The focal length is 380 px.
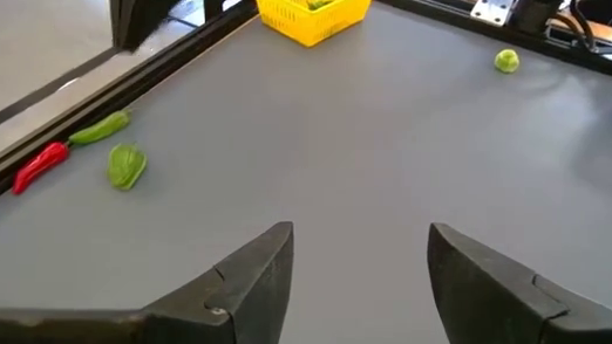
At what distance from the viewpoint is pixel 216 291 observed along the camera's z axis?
66mm

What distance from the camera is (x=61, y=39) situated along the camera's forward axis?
1.952 m

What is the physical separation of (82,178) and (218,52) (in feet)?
0.745

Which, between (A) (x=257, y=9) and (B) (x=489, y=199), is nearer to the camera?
(B) (x=489, y=199)

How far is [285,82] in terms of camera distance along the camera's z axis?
0.445 metres

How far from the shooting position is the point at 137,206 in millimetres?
319

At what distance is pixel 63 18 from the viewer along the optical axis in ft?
6.805

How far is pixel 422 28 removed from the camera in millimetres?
557

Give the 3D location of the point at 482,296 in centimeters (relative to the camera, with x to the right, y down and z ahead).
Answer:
(3.4, 2.4, 7.1)

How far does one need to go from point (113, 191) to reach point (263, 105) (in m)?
0.171

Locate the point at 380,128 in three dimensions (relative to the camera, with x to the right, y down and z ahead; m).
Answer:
(0.080, -0.047, 0.404)

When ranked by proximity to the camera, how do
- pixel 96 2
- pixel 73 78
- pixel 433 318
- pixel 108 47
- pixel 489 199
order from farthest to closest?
1. pixel 96 2
2. pixel 108 47
3. pixel 73 78
4. pixel 489 199
5. pixel 433 318

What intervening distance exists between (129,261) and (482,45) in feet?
1.727

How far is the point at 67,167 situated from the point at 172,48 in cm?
18.4

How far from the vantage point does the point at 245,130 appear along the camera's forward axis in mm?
388

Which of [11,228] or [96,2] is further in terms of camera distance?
[96,2]

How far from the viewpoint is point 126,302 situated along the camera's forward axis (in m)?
0.266

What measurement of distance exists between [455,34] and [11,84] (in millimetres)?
1904

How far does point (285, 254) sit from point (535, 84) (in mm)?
513

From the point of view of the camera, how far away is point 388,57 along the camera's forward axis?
49.7 cm

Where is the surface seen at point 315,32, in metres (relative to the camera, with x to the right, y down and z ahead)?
(0.013, -0.177, 0.483)

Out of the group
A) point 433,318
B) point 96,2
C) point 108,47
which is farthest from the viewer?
point 96,2

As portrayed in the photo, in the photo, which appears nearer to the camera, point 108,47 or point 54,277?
point 54,277
